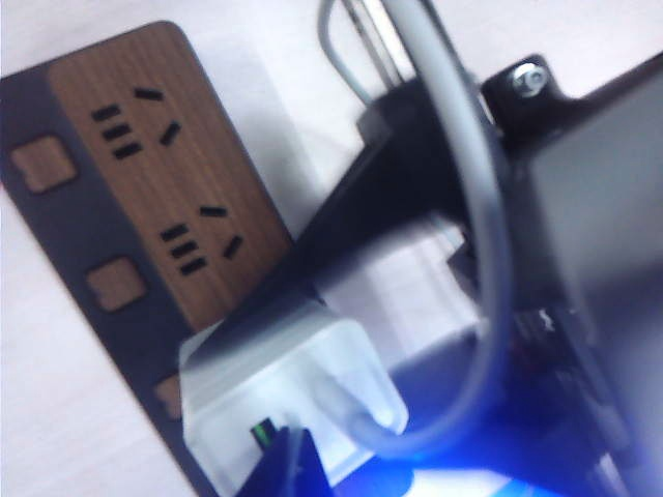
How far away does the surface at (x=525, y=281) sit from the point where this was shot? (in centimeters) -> 9.6 centimeters
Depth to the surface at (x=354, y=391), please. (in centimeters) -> 10.5 centimeters
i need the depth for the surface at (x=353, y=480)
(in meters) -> 0.162 meters
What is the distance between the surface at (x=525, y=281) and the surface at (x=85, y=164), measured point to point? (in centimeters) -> 12.1 centimeters
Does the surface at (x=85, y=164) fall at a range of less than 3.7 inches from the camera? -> nope
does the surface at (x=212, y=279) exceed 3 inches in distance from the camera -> yep
